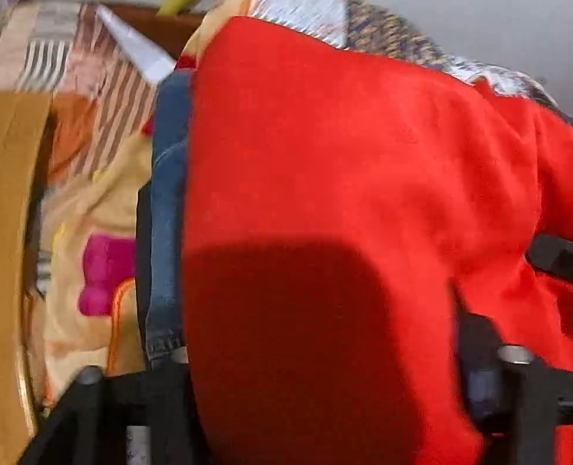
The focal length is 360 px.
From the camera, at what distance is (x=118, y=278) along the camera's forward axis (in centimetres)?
34.7

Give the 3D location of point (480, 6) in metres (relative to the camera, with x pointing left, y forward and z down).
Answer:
(-0.653, 0.943, -0.791)

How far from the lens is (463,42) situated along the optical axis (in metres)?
1.114

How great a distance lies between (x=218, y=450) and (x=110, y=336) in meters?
0.295

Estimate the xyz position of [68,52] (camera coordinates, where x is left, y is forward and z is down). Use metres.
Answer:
(0.410, 0.503, -0.301)

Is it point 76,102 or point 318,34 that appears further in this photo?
point 76,102

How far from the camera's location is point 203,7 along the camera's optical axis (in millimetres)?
1032

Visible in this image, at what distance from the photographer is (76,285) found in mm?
337

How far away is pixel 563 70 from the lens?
113.0cm

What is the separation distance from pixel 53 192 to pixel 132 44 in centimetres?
30.9

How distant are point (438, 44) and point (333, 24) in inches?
39.40

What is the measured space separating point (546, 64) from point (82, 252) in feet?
5.595

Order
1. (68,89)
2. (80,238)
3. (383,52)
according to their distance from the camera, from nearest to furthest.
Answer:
(80,238), (383,52), (68,89)

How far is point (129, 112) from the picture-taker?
21.81 inches

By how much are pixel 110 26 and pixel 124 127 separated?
0.198 metres

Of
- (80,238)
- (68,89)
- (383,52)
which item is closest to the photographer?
(80,238)

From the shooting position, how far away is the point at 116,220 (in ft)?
1.217

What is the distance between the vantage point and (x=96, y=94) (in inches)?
21.21

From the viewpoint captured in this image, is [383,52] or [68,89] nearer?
[383,52]

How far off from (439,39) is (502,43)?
0.275 m

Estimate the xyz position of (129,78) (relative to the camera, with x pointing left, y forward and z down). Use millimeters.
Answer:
(299, 572, -266)

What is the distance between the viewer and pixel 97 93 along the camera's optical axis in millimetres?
540
